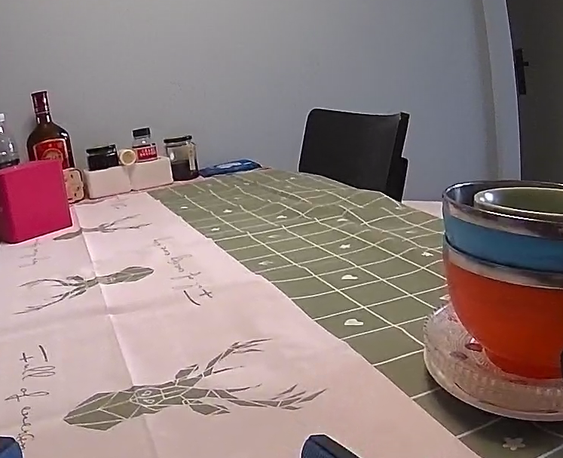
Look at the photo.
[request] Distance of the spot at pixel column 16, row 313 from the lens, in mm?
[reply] About 532 mm from the camera.
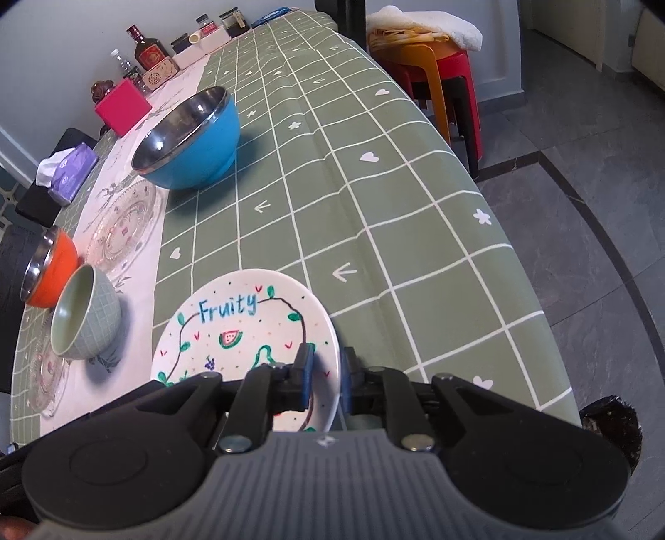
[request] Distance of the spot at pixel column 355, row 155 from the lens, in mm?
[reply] About 249 mm from the camera.
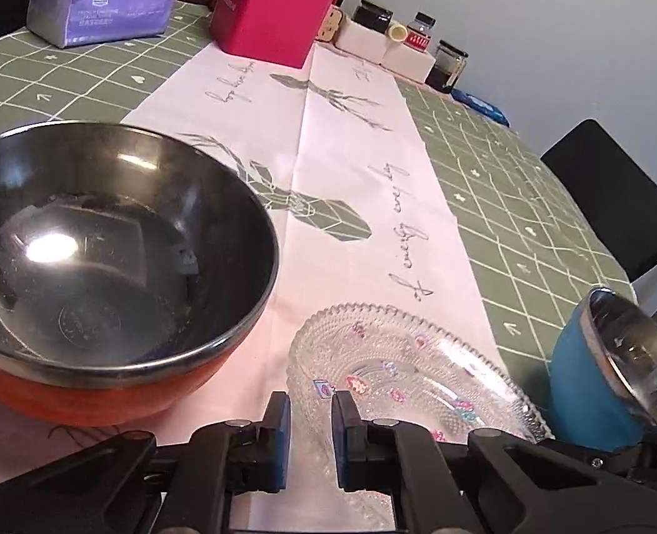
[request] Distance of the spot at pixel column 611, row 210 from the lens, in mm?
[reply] About 647 mm from the camera.
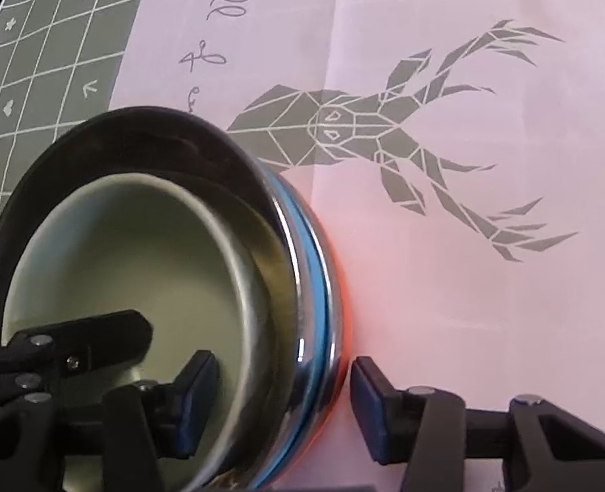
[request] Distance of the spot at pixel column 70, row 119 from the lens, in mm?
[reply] About 300 mm from the camera.
